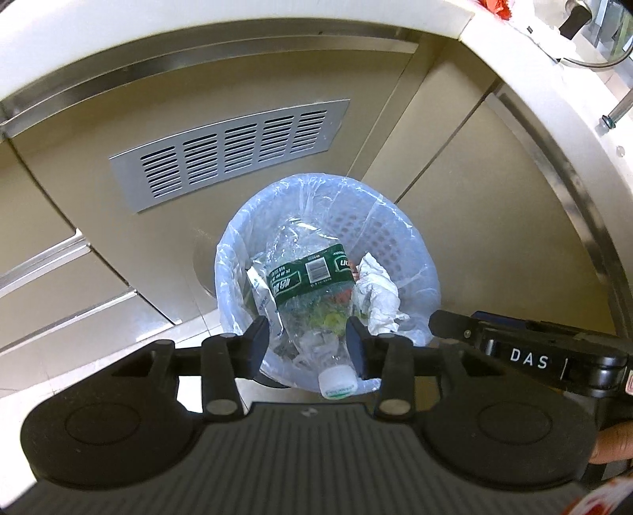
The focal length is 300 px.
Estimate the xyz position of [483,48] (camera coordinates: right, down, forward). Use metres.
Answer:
(0.157, -0.181, 0.186)

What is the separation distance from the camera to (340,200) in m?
0.364

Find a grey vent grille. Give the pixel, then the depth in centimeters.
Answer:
[229, 150], 25.4 centimeters

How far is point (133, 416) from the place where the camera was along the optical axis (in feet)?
0.163

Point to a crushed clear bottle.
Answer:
(312, 277)

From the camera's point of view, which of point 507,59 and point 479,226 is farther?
point 479,226

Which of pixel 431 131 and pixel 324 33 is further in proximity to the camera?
pixel 431 131

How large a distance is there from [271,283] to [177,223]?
12.8 centimetres

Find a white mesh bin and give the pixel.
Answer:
(395, 221)

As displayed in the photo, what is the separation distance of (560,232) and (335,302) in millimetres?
246

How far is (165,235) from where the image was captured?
317 mm

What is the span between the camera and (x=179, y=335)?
75.6 cm

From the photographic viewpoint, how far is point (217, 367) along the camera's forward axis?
0.260ft

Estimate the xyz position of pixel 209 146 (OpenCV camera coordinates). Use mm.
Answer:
(-86, -89, 236)

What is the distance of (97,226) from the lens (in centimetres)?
23.2

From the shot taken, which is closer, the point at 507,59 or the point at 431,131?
the point at 507,59

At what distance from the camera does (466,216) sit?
0.314 meters

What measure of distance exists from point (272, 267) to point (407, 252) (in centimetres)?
16.5

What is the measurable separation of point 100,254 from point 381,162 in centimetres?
39.0

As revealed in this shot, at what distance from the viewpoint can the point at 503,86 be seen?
0.677ft
